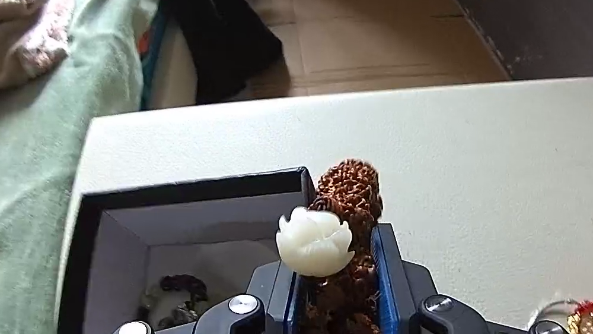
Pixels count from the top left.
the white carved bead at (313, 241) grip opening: 2 centimetres
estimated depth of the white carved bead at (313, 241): 9 centimetres
